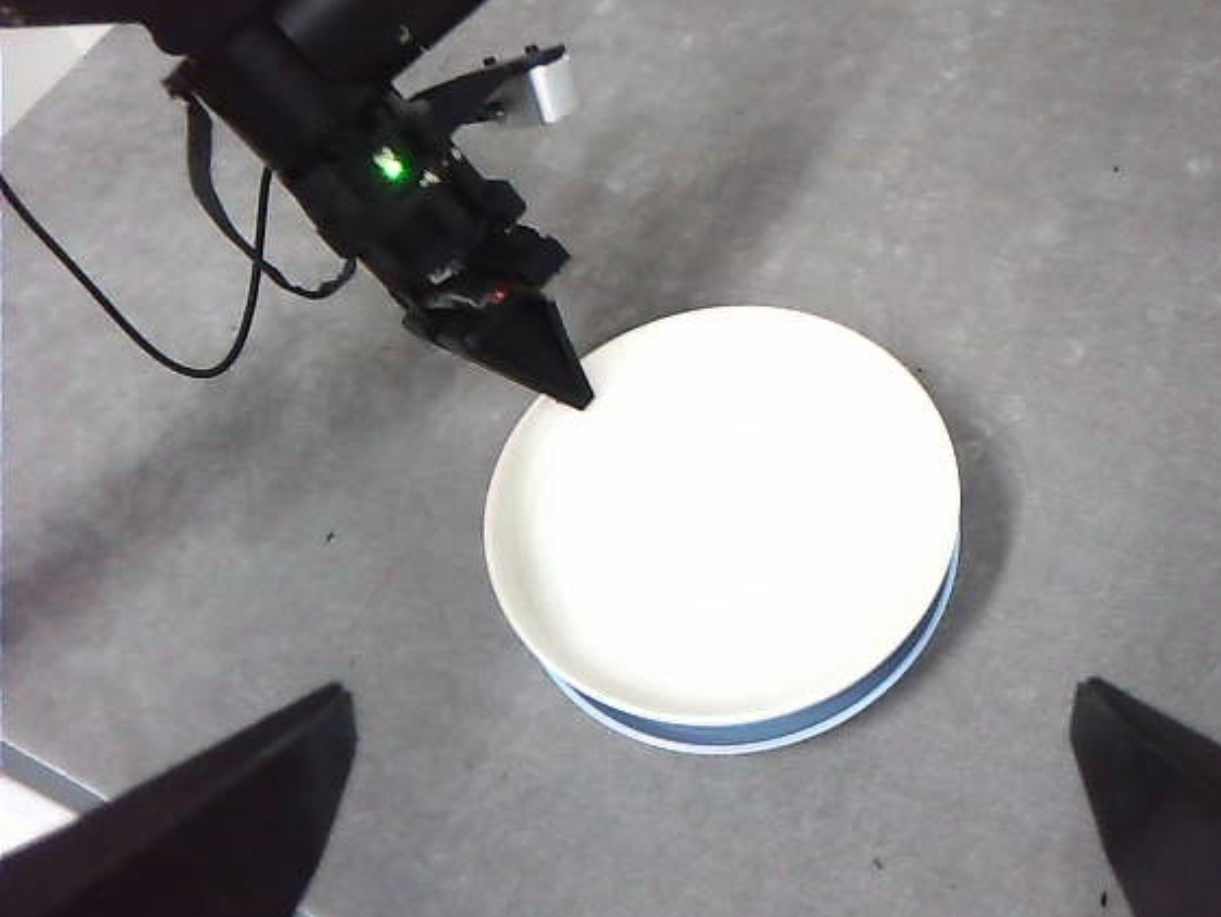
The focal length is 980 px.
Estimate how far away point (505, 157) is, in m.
0.633
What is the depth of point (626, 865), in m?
0.394
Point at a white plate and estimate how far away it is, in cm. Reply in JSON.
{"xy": [722, 539], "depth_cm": 43.3}
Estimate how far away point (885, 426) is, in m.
0.429
